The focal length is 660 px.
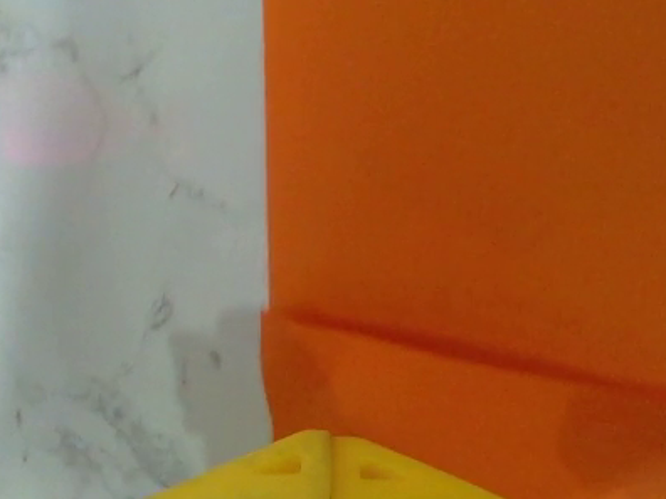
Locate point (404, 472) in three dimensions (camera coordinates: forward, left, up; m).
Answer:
(0.079, -0.008, -0.026)

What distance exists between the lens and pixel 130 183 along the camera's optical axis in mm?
198

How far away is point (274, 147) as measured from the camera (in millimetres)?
155

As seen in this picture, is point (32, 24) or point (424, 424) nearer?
point (424, 424)

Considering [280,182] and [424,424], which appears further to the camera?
[280,182]

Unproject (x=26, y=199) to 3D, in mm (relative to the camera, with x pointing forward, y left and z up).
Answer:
(247, 116, 19)

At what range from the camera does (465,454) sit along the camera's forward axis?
12.8 centimetres

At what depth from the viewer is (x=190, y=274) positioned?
0.182 m

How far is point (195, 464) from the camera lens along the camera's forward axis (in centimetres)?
18.9

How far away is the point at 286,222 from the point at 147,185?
2.32 inches

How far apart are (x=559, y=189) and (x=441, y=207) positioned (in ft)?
0.076

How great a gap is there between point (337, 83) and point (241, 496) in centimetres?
9.3

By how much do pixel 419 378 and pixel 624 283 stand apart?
0.045 meters

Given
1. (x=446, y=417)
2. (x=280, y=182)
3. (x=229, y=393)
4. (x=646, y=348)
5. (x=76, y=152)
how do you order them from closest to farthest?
(x=646, y=348), (x=446, y=417), (x=280, y=182), (x=229, y=393), (x=76, y=152)

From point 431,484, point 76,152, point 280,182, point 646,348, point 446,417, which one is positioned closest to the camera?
point 431,484

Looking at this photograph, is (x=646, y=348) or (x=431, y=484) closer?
(x=431, y=484)

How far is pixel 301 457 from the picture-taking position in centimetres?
8.4

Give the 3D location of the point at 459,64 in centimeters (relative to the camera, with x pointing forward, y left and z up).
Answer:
(12.1, -2.3, 3.4)

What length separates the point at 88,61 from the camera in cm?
20.8

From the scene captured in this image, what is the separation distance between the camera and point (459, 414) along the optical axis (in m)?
0.128

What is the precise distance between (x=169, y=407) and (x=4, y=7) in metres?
0.167

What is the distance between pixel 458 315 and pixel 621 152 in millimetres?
42

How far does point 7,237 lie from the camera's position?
0.260m
